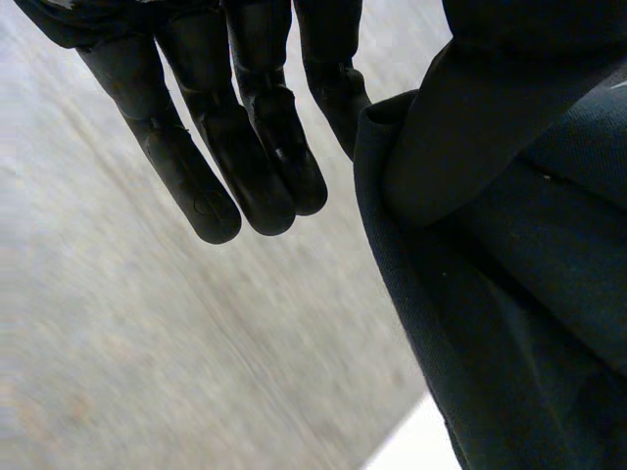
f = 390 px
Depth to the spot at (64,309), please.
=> Looks like 24.0 inches.
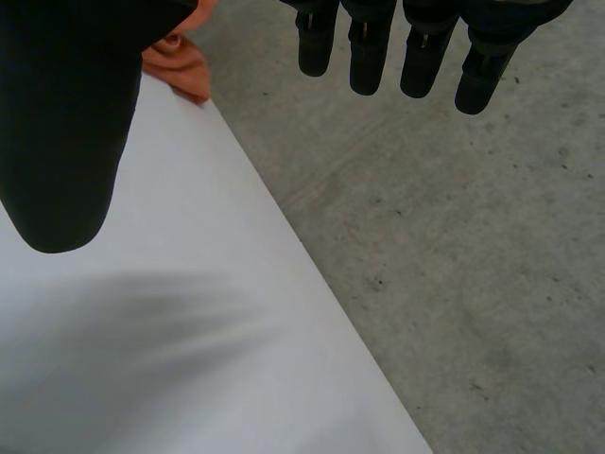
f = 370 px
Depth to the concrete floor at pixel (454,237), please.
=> Looks like 22.4 inches.
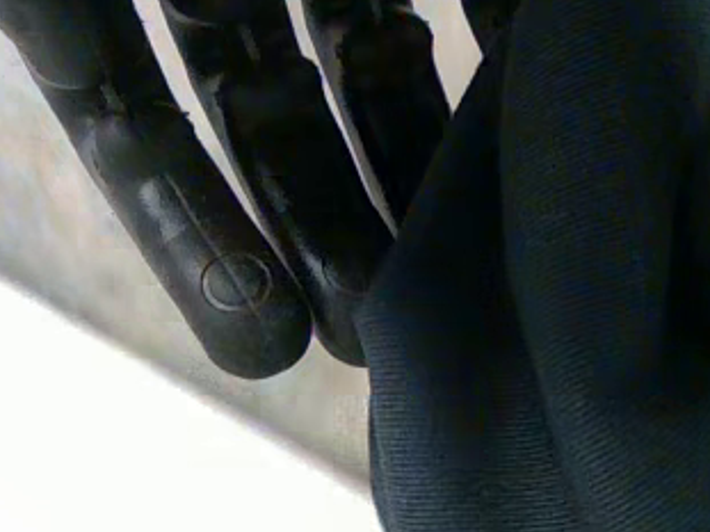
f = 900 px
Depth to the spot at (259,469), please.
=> Looks like 20.6 inches.
